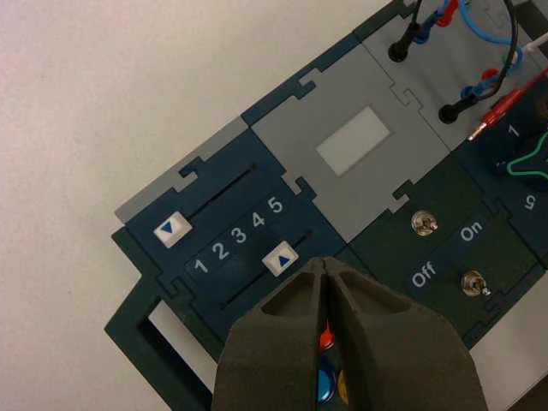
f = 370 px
Q1. Please tell me the depth of the point at (436,116) as seen from the camera.
A. 21.1 inches
B. 44.8 inches
C. 9.9 inches
D. 95.3 inches
A1. C.

Q2. How far are the point at (58,390) and the point at (35,27) from each other?
A. 7.7 inches
B. 11.9 inches
C. 28.2 inches
D. 18.3 inches
A2. B.

Q3. From where this photo was taken, how far away is the point at (58,390)?
A. 11.9 inches
B. 21.1 inches
A3. A.

Q4. Estimate how far from the lens the point at (359,77) is.
A. 19.7 inches
B. 5.0 inches
C. 2.5 inches
D. 9.9 inches
A4. D.

Q5. Farther one, the point at (185,234) or the point at (35,27)?
A. the point at (185,234)
B. the point at (35,27)
A5. B.

Q6. What's the distance to the point at (408,375) from the camera position?
A. 4.1 inches
B. 1.2 inches
C. 2.3 inches
D. 7.5 inches
A6. C.

Q7. Could you estimate how far the point at (462,31) is from the camera?
A. 10.2 inches
B. 19.3 inches
A7. A.

Q8. How far off is the point at (408,375) from the point at (185,234)?
A. 7.5 inches
B. 11.3 inches
A8. A.

